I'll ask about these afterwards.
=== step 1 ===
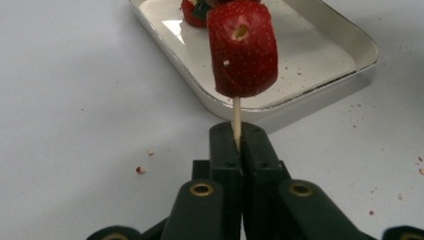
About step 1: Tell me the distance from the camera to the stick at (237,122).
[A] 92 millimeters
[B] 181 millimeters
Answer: [A]
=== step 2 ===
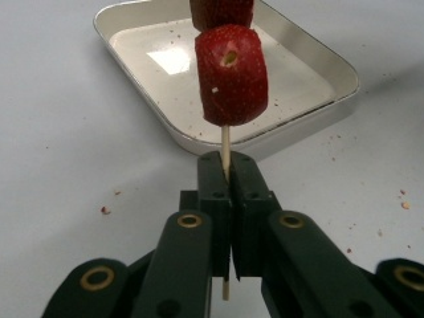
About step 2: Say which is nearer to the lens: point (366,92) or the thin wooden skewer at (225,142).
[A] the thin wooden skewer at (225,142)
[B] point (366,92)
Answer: [A]
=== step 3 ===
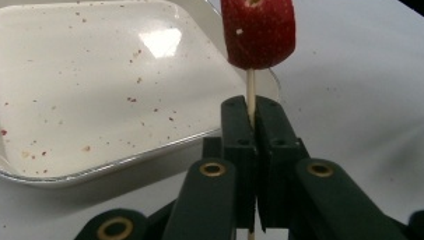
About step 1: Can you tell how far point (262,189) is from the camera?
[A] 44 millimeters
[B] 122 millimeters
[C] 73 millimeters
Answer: [C]
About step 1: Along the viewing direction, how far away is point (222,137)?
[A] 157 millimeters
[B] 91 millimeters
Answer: [B]
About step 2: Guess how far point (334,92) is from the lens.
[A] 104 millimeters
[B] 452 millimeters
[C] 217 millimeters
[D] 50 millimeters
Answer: [C]
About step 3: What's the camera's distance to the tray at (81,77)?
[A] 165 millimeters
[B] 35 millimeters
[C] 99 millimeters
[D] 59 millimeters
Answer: [A]
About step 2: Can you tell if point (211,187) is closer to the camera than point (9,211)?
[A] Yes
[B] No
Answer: [A]
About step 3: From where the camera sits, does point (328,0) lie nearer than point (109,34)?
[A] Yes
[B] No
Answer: [B]
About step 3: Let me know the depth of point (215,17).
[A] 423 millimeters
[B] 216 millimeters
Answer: [B]
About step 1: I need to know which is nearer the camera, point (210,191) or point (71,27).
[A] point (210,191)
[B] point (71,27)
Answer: [A]
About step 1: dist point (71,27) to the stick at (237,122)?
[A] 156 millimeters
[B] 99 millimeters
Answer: [A]
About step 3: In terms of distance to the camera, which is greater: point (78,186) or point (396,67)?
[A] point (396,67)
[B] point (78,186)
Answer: [A]
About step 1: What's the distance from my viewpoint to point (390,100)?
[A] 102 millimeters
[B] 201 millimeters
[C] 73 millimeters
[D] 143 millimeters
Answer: [B]
